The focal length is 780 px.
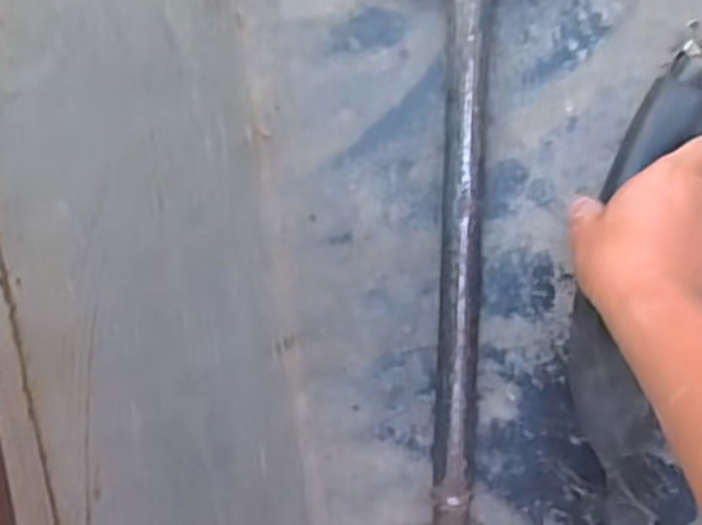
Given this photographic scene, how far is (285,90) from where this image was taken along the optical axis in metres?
0.51

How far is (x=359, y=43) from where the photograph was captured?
504mm

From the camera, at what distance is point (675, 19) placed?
0.49 m

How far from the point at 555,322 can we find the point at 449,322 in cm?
7.4

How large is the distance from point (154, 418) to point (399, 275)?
271mm

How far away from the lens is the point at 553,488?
0.50 metres

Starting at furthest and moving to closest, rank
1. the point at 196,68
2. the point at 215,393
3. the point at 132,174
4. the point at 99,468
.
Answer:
the point at 196,68, the point at 215,393, the point at 132,174, the point at 99,468

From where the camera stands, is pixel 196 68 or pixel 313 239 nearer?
pixel 196 68

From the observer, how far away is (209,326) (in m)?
0.34

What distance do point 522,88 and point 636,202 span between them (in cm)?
12.9

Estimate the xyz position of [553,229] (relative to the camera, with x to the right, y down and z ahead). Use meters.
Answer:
(0.129, -0.021, 0.497)

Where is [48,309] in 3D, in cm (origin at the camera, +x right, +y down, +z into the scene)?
(-7.6, 1.2, 19.8)

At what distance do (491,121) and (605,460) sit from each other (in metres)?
0.22

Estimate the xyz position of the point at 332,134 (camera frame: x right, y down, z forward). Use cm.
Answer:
(-1.1, -8.1, 50.7)

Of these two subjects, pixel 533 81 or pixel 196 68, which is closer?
pixel 196 68

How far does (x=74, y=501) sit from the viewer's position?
7.58 inches

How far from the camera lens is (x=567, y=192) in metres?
0.50

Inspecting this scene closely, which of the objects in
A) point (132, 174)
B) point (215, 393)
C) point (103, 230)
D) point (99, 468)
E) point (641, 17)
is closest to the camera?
point (99, 468)

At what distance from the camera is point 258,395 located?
1.351 ft

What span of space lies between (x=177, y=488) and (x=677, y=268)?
0.843 ft

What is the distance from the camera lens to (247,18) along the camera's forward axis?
50.3 cm

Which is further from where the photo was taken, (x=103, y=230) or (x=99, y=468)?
(x=103, y=230)

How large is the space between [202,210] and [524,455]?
280 millimetres
